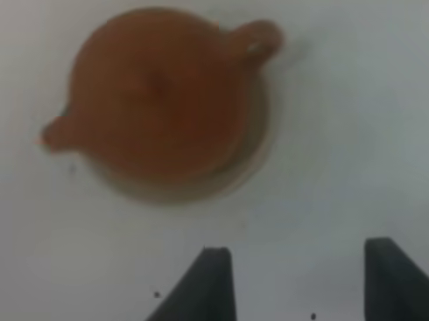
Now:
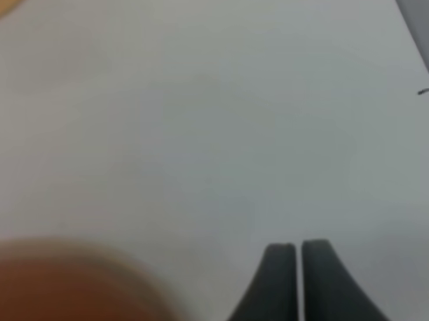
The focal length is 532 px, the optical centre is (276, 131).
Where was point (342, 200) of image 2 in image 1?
out of view
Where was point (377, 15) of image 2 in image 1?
out of view
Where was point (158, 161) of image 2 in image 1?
out of view
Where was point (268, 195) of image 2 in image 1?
out of view
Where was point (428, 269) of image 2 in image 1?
out of view
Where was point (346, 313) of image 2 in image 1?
on the gripper
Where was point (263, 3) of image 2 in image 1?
out of view
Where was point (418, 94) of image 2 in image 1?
out of view
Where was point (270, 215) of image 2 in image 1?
out of view
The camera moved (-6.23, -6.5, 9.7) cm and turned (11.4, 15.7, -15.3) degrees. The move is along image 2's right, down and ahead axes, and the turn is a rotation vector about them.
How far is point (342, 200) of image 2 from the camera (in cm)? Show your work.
Match in image 1: out of view, so can't triangulate
Estimated depth ≈ 24.2 cm
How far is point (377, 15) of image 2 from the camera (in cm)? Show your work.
Match in image 1: out of view, so can't triangulate
Estimated depth ≈ 28.9 cm
